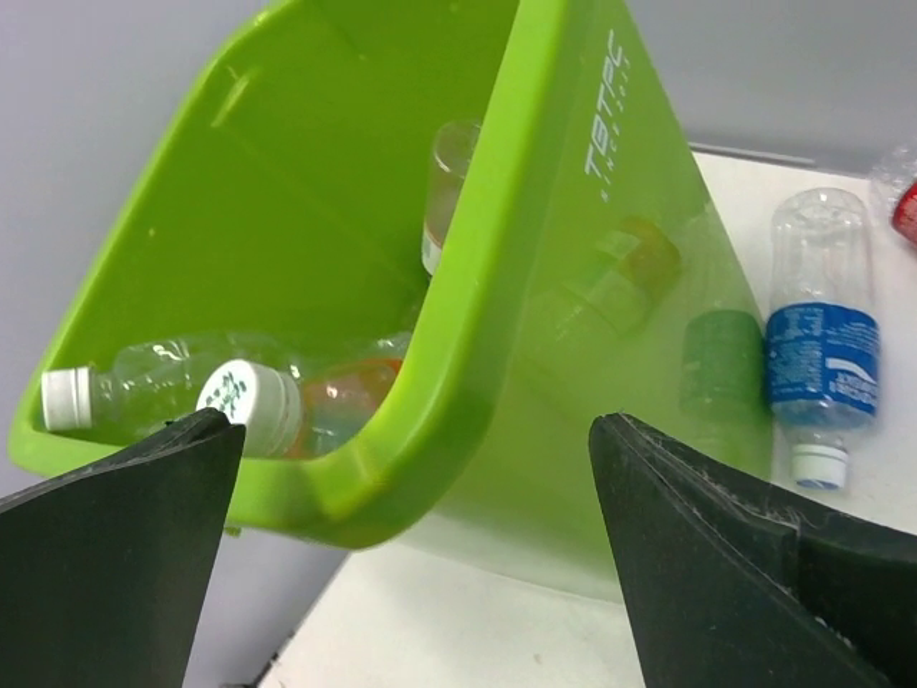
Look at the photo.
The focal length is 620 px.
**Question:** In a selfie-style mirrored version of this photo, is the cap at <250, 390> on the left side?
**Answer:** no

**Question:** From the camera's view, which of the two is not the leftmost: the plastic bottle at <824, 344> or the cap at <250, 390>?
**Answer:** the plastic bottle

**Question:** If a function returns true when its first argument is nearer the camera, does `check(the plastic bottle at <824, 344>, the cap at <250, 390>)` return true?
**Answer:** no

